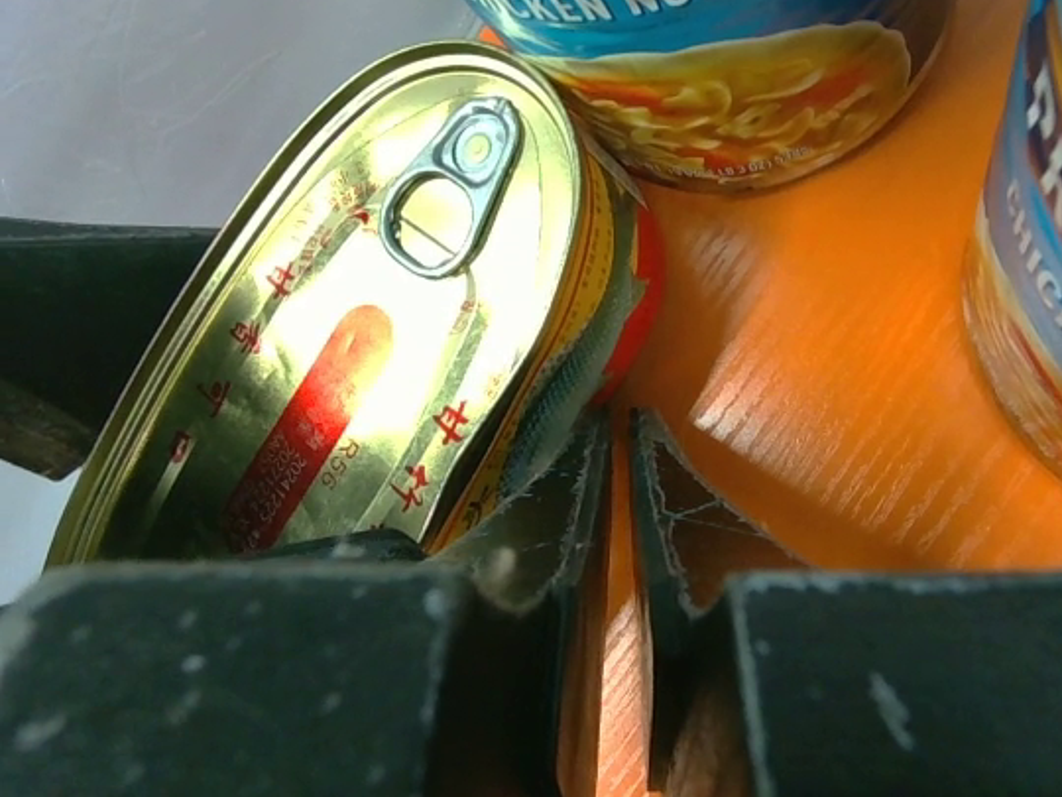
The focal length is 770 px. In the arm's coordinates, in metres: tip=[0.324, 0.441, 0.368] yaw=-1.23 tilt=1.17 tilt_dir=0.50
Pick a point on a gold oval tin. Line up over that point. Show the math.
Gold oval tin: at (400, 313)
Spot straight below the gripper: (619, 433)
Gap right in the picture ≈ -0.024 m
Gap up in the picture ≈ 0.016 m
Picture right, in the arm's axes = (cos(yaw), sin(yaw)) = (cos(-1.23), sin(-1.23)) = (0.334, -0.942)
Picture up, in the arm's axes = (-sin(yaw), cos(yaw)) = (0.942, 0.334)
Move = gap right × picture right + gap up × picture up = -0.024 × (0.334, -0.942) + 0.016 × (0.942, 0.334) = (0.007, 0.028) m
Target = tip + move = (0.324, 0.441) + (0.007, 0.028) = (0.331, 0.469) m
Distance to move = √(0.007² + 0.028²) = 0.029 m
Already lined up (within 0.02 m)? 0.029 ≥ 0.02, so no
